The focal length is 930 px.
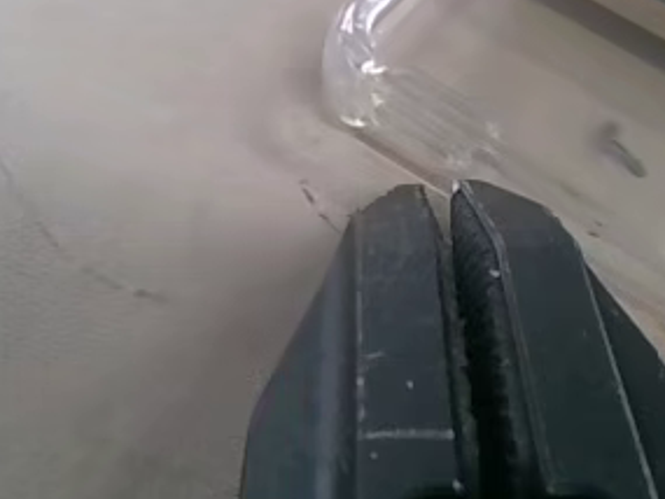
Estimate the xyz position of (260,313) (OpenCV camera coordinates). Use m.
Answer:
(-0.008, 0.007, 0.099)

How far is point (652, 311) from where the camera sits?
10.7 cm

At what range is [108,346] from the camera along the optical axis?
96 mm

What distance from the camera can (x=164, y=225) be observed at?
103 millimetres

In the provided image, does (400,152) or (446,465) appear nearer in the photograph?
(446,465)

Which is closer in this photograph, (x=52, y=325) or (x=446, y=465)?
(x=446, y=465)

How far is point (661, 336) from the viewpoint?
4.18 inches

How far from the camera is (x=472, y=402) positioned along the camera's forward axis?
0.215 ft

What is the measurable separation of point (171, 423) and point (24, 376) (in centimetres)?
1.6

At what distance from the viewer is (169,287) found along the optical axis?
100 mm

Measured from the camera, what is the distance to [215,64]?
0.373ft

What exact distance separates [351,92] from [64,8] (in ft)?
0.124

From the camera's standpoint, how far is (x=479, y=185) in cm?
9.2

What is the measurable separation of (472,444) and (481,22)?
0.075 meters

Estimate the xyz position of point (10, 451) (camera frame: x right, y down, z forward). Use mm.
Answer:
(-31, 19, 91)

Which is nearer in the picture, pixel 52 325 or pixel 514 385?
pixel 514 385

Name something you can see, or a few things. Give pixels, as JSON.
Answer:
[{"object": "clear plastic phone case", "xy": [593, 122]}]

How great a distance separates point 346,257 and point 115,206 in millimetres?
36
